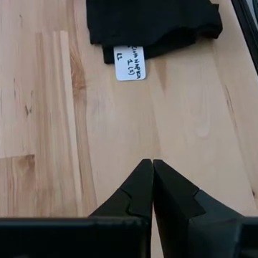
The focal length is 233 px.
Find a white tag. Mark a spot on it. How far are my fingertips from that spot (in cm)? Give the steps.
Where the fingertips would meet: pixel (156, 171), depth ≈ 11.0 cm
White tag: pixel (130, 64), depth ≈ 27.5 cm
Forward = object depth - fingertip depth = 27.5 - 11.0 = 16.5 cm
Right of the fingertips ≈ -1.6 cm
Down from the fingertips ≈ -9.8 cm
Total distance = √(forward² + right² + down²) = √(16.5² + (-1.6)² + (-9.8)²) = 19.3 cm
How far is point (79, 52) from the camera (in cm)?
28.0
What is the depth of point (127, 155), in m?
0.245
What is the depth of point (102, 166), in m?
0.239
